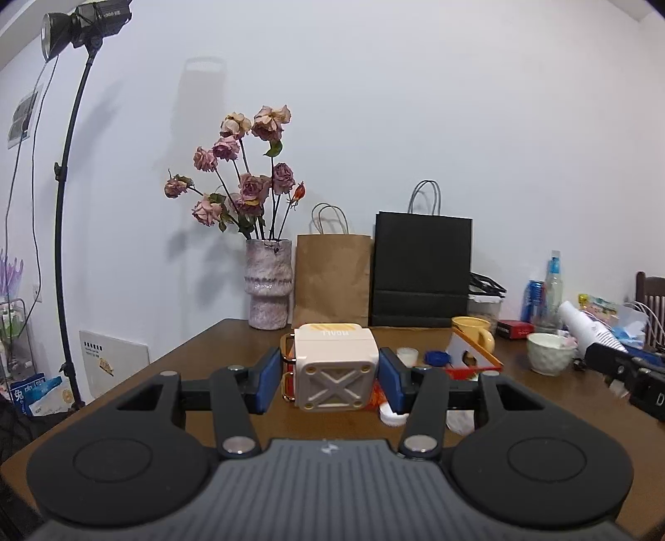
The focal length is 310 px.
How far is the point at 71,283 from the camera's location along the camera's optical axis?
3.274 feet

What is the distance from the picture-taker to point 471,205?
0.84 metres

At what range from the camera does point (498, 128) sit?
2.647 feet

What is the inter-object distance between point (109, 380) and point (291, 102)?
129.1cm

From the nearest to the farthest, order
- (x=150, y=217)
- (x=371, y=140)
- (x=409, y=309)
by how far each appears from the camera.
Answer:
(x=409, y=309) < (x=371, y=140) < (x=150, y=217)

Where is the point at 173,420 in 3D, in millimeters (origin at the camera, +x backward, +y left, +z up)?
(-69, 43, -38)

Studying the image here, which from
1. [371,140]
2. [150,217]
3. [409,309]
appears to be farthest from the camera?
[150,217]

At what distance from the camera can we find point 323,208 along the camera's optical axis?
883 mm

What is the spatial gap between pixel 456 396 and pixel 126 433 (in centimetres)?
9.8

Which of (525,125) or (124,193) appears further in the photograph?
(124,193)

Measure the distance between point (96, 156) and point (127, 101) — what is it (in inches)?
10.12

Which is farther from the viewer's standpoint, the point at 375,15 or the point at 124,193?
the point at 124,193

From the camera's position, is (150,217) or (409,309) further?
(150,217)

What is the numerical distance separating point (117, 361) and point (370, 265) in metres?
1.05

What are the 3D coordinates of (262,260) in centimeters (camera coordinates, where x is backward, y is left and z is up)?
(-78.5, 17.8, 4.4)

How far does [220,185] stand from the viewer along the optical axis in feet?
2.94

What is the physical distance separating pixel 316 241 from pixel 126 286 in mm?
743

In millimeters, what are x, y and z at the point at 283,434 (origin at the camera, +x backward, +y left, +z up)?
(-357, 61, -199)

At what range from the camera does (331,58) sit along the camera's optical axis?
829 mm

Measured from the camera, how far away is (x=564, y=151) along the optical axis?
786 mm

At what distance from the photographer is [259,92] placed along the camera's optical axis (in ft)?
2.82

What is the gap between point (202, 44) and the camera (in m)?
0.85

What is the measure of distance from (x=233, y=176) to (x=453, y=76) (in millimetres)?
782
